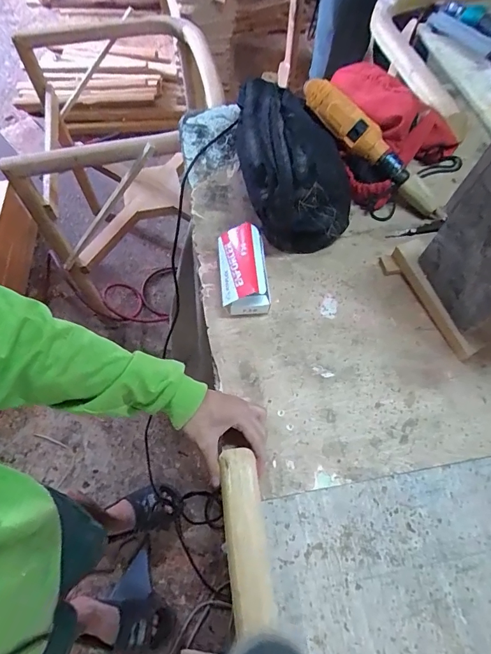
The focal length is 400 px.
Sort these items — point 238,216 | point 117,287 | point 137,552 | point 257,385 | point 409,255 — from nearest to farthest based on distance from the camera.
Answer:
point 257,385 < point 409,255 < point 238,216 < point 137,552 < point 117,287

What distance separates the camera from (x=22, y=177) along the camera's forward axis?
0.87 meters

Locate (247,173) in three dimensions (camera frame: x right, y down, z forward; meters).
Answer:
(0.004, -0.250, 0.647)

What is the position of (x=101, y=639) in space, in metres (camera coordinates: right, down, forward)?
(-0.363, 0.790, 1.008)

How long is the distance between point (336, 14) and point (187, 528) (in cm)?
162.3

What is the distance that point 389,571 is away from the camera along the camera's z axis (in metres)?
0.48

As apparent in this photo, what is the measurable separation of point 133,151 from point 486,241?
29.90 inches

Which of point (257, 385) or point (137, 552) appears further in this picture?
point (137, 552)

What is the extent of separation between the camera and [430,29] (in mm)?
966

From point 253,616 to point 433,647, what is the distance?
0.694 ft

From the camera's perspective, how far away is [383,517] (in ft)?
1.65

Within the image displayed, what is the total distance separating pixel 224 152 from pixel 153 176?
2.043 feet

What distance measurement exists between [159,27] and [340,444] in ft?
4.09

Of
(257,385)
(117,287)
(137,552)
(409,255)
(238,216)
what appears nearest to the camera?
(257,385)

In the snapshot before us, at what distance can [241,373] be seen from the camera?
589 millimetres

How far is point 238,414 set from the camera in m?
0.50

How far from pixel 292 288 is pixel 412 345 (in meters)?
0.20

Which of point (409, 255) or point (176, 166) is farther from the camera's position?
point (176, 166)

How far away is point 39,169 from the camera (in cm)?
90.3

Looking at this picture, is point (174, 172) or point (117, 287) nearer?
point (174, 172)

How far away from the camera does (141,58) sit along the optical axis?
6.787 ft

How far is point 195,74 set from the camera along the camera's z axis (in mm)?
1168

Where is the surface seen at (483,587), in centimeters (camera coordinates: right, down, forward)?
(28.0, 30.7, 47.0)
